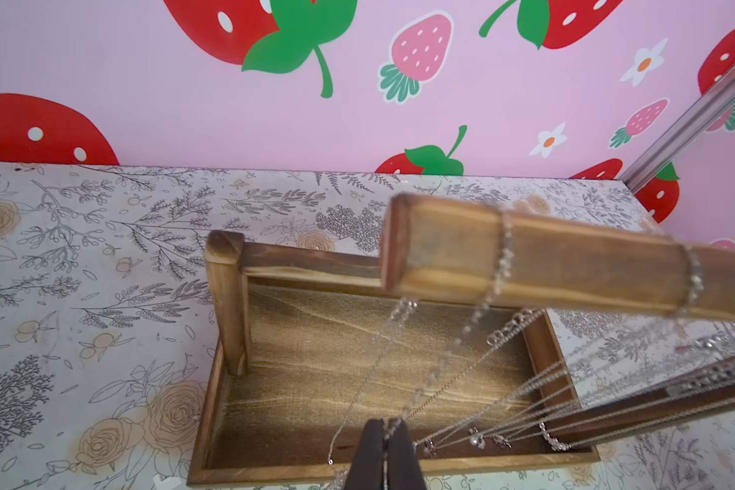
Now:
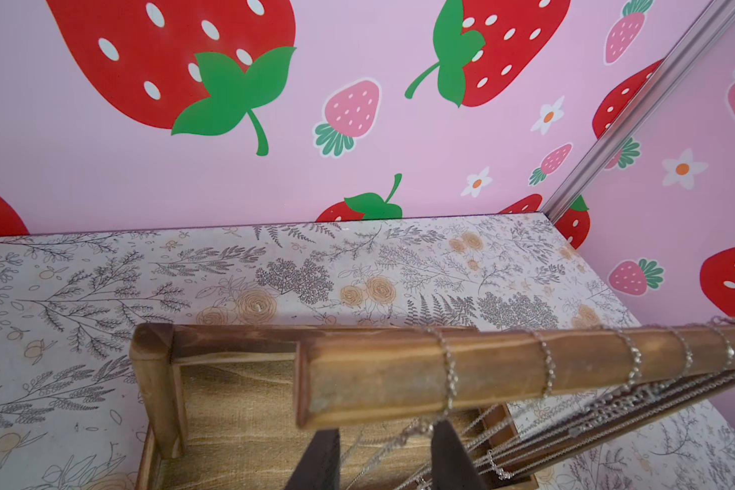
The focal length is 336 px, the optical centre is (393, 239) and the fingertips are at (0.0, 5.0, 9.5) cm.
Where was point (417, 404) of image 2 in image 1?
[530, 284]
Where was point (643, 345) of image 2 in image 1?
out of view
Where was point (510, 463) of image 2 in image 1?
[567, 430]
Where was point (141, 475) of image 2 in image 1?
[212, 383]
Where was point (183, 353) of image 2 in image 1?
[252, 262]
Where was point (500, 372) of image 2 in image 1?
[633, 267]
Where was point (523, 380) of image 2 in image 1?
[660, 283]
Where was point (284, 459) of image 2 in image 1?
[337, 392]
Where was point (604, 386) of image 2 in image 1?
out of view
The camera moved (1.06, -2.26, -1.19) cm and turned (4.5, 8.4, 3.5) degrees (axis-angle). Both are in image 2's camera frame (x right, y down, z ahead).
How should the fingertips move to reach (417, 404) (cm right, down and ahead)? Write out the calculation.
Match in image 1: (530, 284)
Lens distortion: small
With the camera's turn undone = (530, 284) rotated by (-4.5, -8.4, -3.5) degrees = (480, 302)
Parallax in y = 302 − 404 = -102 px
Pixels from centre = 302 − 239 = 63 px
Depth = (focal length × move down − pixels from centre × move ahead) / parallax = (336 × (-2.26) − 63 × (-1.19)) / (-102) = (-759.36 − (-74.97)) / (-102) = -684.39 / (-102) = 6.7 cm
Right of the camera ≈ 0.5 cm
Down from the camera ≈ 3.1 cm
Offset = (right, down, depth) − fingertips = (0.5, 3.1, 6.7) − (0.0, 5.0, 9.5) = (0.5, -1.9, -2.8) cm
Between the fingers? no
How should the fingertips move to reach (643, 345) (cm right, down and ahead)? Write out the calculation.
Match in image 1: out of view, so can't triangulate
Depth ≈ 10.9 cm
Right of the camera ≈ 8.1 cm
Down from the camera ≈ 3.2 cm
Offset = (right, down, depth) − fingertips = (8.1, 3.2, 10.9) − (0.0, 5.0, 9.5) = (8.1, -1.8, 1.4) cm
Between the fingers? no
